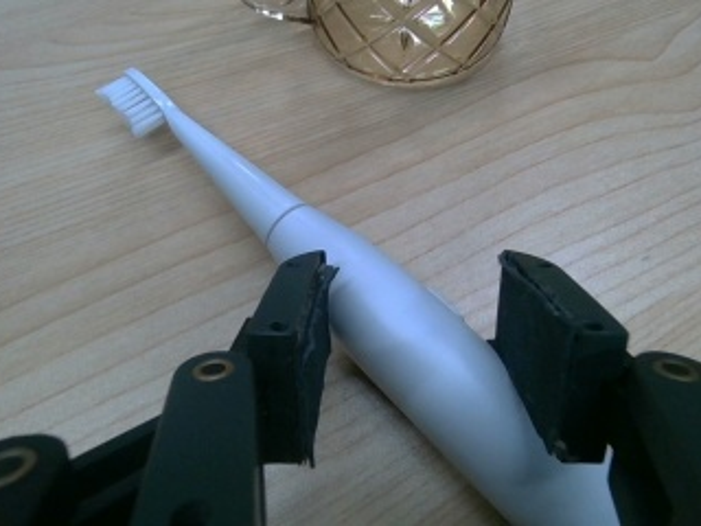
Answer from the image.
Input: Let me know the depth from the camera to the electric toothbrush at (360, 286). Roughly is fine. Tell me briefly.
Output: 9 cm or so.
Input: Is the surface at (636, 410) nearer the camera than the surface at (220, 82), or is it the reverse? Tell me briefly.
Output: Pretty sure it's the surface at (636, 410).
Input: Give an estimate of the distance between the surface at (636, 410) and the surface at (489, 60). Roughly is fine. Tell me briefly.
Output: roughly 14 cm
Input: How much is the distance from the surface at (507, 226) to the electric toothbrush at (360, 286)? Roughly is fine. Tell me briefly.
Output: It comes to 6 cm.
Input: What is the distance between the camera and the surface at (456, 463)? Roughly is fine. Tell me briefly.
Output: Roughly 10 cm from the viewpoint.
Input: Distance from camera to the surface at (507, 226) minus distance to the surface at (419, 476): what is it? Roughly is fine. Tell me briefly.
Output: 3 cm more distance.
